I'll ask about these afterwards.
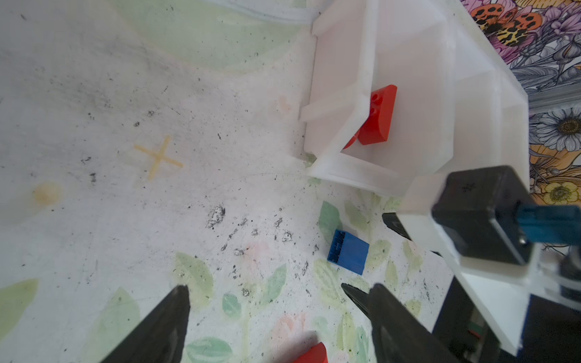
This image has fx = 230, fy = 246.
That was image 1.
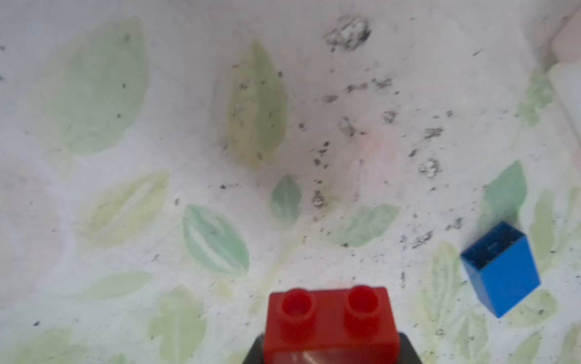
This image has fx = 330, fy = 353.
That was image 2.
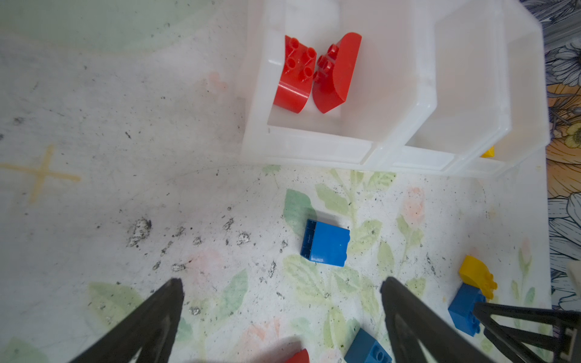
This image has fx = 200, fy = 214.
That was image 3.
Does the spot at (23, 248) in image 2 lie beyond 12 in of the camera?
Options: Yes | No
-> No
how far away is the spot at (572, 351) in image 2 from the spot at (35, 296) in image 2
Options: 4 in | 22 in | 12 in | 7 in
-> 12 in
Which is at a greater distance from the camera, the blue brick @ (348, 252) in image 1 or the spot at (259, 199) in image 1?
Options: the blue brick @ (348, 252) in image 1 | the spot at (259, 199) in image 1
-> the blue brick @ (348, 252) in image 1
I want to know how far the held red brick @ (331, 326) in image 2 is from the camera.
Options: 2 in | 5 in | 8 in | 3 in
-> 3 in
